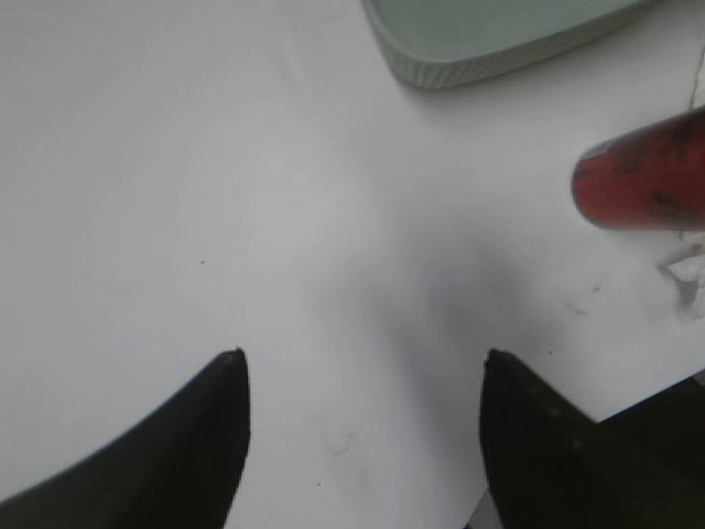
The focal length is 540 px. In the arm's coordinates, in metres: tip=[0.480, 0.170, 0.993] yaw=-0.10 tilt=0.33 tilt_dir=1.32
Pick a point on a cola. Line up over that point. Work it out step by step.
Cola: at (642, 185)
Where the gripper would land: (340, 281)
Gap right in the image ≈ 0.138 m
Gap up in the image ≈ 0.055 m
Image right, in the arm's axes = (cos(yaw), sin(yaw)) = (cos(-0.10), sin(-0.10)) = (0.995, -0.100)
Image up, in the arm's axes = (-sin(yaw), cos(yaw)) = (0.100, 0.995)
Move = gap right × image right + gap up × image up = 0.138 × (0.995, -0.100) + 0.055 × (0.100, 0.995) = (0.143, 0.041) m
Goal = tip + move = (0.480, 0.170) + (0.143, 0.041) = (0.623, 0.211) m
Distance to move = √(0.143² + 0.041²) = 0.149 m
Lined up already (within 0.02 m)? 0.149 ≥ 0.02, so no
